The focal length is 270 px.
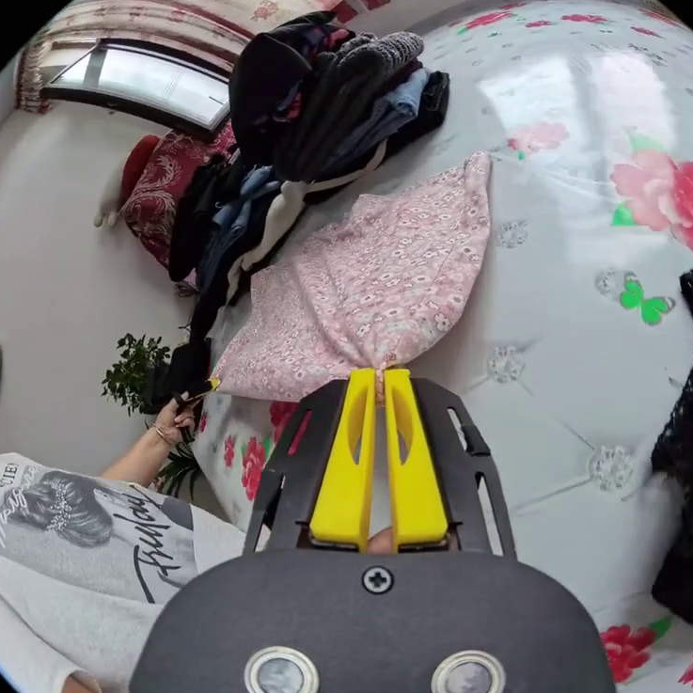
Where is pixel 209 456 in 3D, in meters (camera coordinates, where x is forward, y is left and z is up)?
(0.703, 0.421, -0.320)

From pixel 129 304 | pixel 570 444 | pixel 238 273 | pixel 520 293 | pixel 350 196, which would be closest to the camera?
pixel 570 444

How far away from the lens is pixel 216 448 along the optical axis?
2.148 feet

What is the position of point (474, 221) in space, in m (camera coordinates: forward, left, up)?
(0.251, -0.134, 0.138)

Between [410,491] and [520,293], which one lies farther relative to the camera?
[520,293]

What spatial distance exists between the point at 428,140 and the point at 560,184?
272mm

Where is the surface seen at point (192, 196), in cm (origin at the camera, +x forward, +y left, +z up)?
(56.5, 39.5, 38.8)

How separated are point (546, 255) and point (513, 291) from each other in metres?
0.050

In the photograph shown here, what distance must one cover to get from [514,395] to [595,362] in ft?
0.245

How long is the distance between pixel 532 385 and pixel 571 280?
10.1 cm

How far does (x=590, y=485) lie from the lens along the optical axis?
125 mm

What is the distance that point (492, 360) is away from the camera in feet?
0.717

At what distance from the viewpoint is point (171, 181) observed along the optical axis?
988mm

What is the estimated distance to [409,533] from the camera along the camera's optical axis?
0.053 meters

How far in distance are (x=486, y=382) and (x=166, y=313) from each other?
1.622m

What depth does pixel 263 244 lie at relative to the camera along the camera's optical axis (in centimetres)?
68.1

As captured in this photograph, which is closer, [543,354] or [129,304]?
[543,354]

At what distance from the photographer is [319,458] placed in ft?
0.246

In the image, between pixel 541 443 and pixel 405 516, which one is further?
pixel 541 443

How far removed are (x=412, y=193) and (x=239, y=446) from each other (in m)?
0.580

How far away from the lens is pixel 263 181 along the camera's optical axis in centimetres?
67.6

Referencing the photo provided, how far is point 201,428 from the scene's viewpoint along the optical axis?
82.3 centimetres

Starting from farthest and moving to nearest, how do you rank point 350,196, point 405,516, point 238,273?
1. point 238,273
2. point 350,196
3. point 405,516
